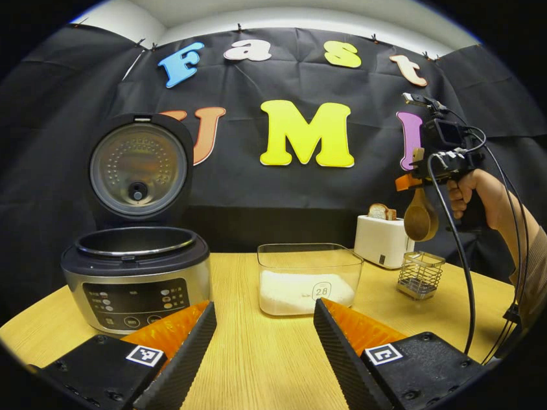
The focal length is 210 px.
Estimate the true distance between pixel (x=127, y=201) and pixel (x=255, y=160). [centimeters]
45.1 cm
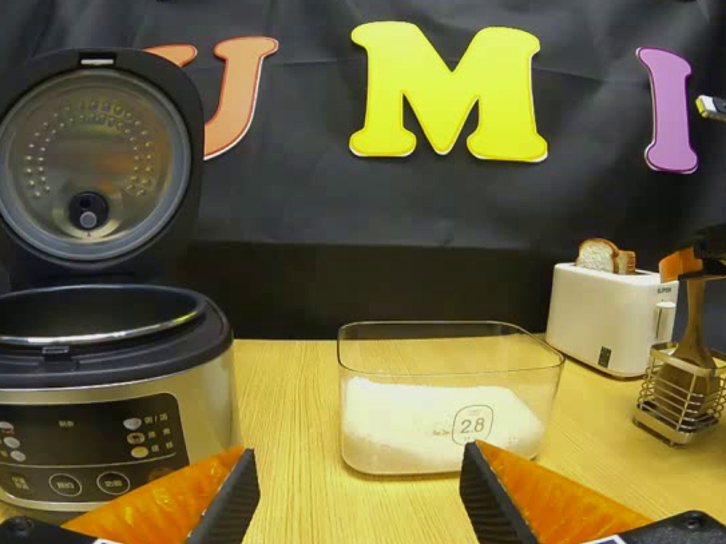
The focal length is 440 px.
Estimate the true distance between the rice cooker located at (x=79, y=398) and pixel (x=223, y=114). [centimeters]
63.0 cm
